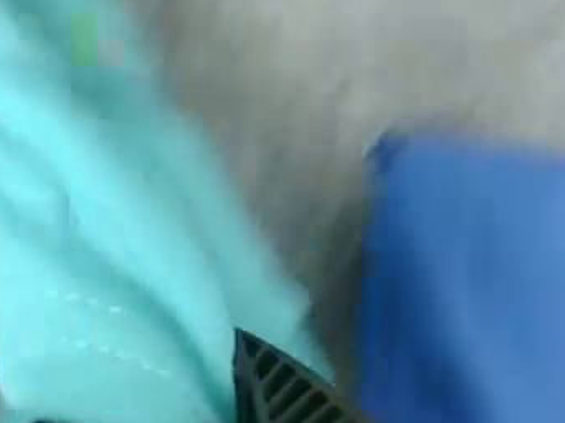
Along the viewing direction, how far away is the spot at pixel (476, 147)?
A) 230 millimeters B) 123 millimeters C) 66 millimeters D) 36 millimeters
A
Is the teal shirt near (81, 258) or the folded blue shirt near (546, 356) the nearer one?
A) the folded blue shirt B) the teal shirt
B
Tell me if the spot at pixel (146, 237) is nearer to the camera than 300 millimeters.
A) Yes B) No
A
